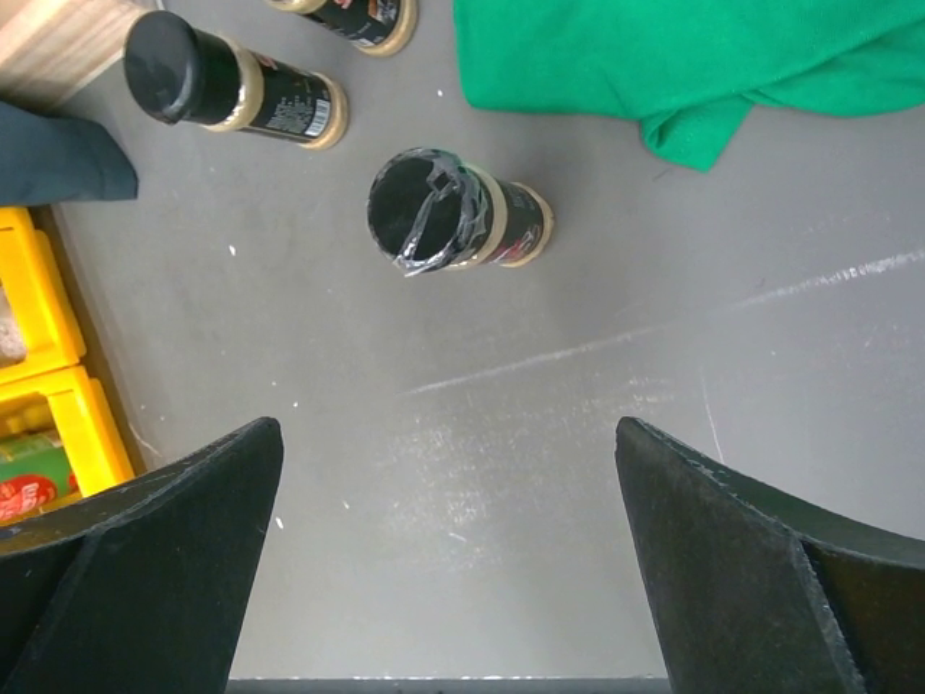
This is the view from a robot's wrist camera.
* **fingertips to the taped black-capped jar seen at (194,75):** 0.177 meters.
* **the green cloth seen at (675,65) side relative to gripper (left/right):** Right.
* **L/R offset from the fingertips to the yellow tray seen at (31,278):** 0.302 meters left.
